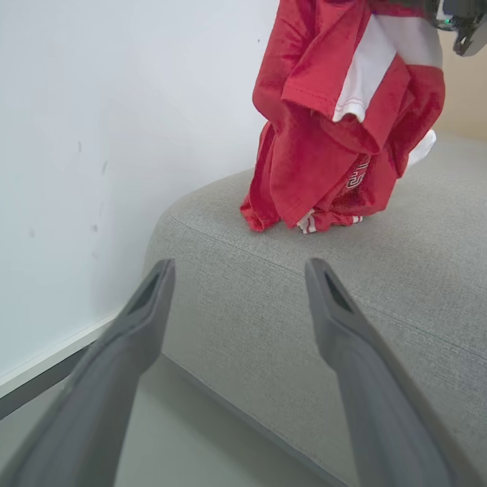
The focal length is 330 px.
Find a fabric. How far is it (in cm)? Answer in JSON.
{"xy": [350, 83], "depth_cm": 27.2}
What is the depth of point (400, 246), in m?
0.37
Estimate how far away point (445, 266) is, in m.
0.34
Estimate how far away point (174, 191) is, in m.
0.65
